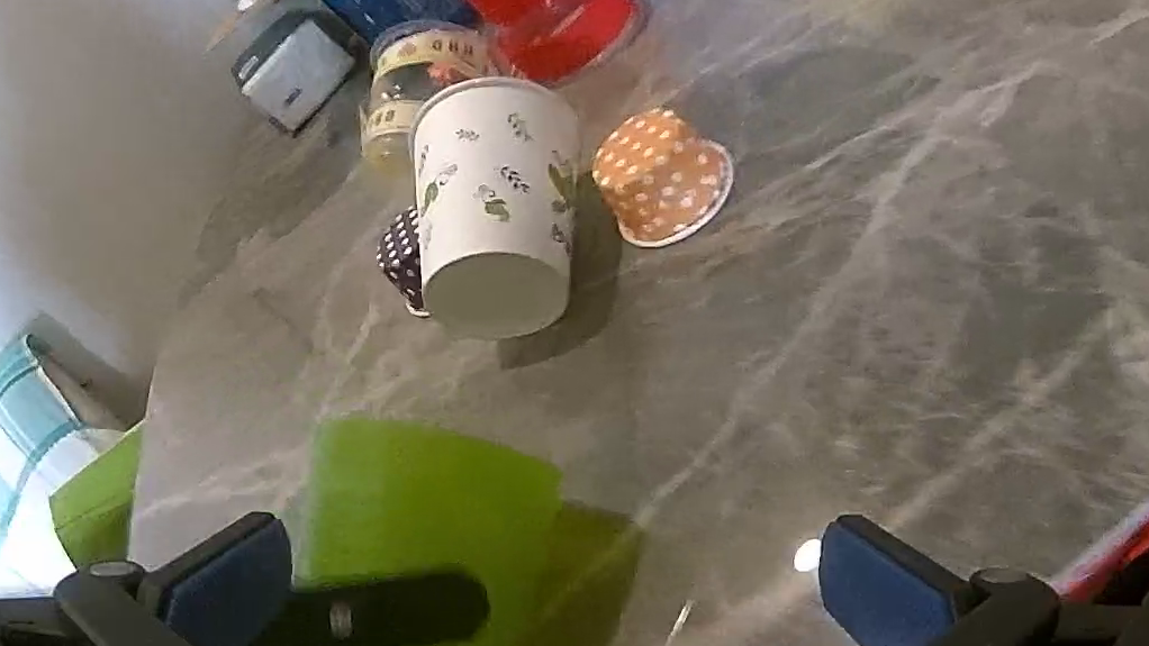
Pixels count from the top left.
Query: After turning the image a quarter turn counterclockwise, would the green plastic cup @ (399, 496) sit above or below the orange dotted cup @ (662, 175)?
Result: below
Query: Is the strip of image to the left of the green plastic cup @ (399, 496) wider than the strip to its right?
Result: no
